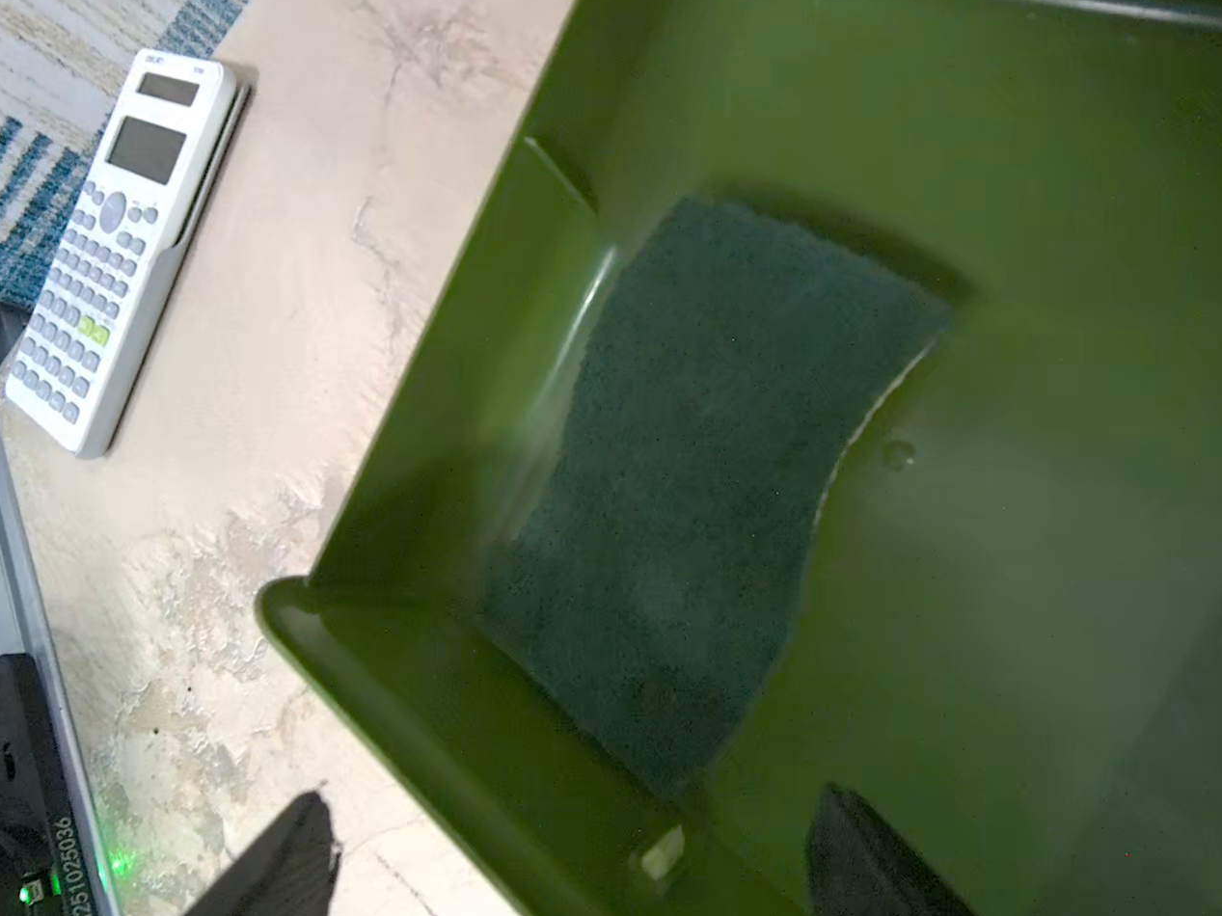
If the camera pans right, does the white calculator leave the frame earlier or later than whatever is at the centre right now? Earlier
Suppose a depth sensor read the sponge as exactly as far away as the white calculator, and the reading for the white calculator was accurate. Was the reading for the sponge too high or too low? Too high
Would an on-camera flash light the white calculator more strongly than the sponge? No
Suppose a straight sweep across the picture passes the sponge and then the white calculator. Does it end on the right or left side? Left
